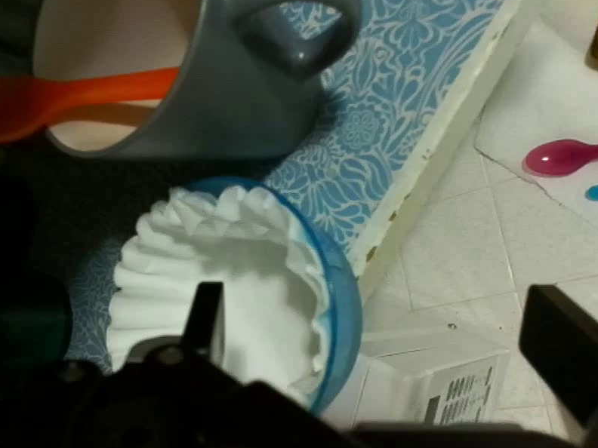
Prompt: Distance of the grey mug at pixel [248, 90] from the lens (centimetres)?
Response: about 20.7 cm

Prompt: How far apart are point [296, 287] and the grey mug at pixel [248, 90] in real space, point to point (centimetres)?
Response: about 9.1 cm

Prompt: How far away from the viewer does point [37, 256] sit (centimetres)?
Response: about 38.3 cm

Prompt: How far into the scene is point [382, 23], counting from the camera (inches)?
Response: about 9.7 in

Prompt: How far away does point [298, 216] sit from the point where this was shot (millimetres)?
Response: about 194 mm

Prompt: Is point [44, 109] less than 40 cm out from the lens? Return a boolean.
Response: true

